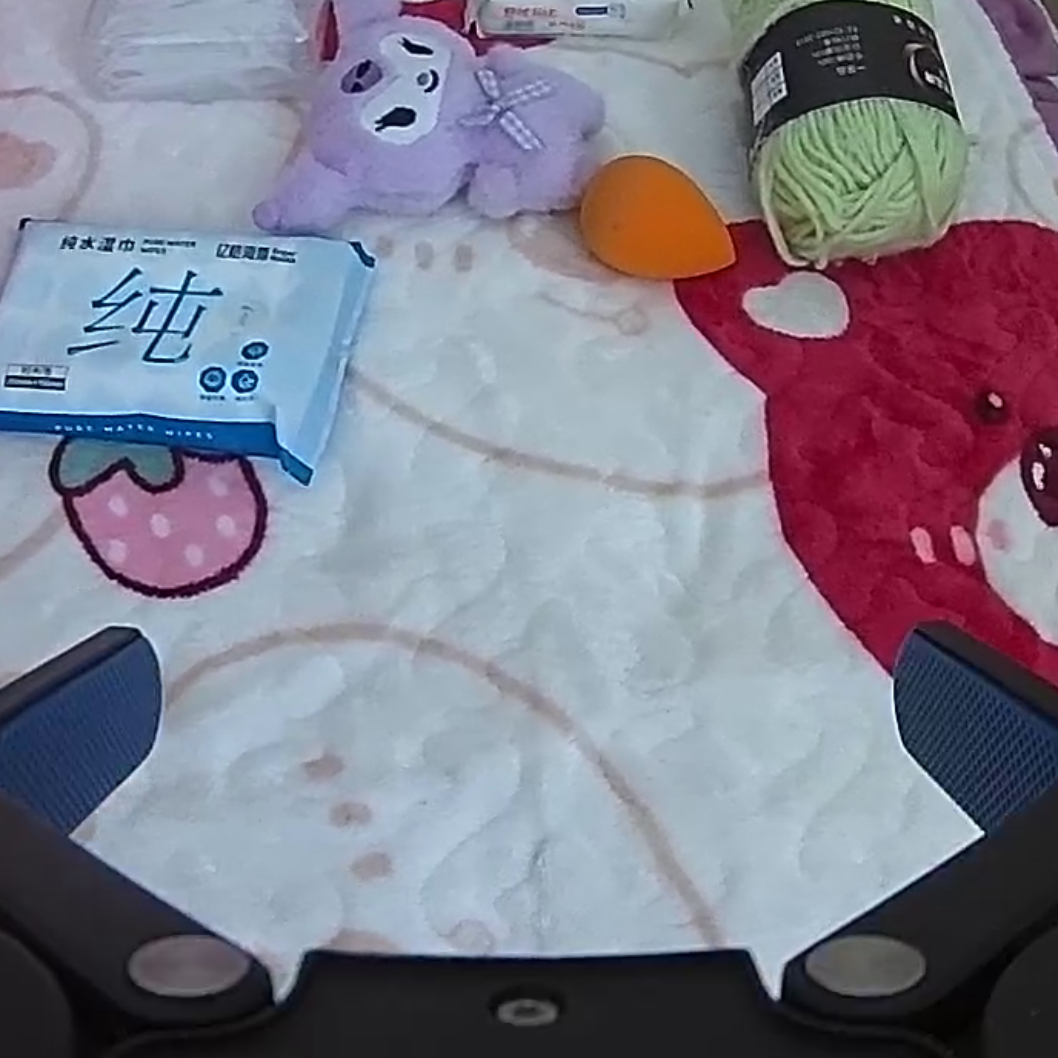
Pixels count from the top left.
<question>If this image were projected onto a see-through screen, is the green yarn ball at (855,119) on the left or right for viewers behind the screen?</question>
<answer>Left.</answer>
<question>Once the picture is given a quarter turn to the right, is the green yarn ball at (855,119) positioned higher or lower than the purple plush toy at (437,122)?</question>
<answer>Lower.</answer>
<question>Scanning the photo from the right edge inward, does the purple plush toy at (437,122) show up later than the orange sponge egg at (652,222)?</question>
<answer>Yes.</answer>
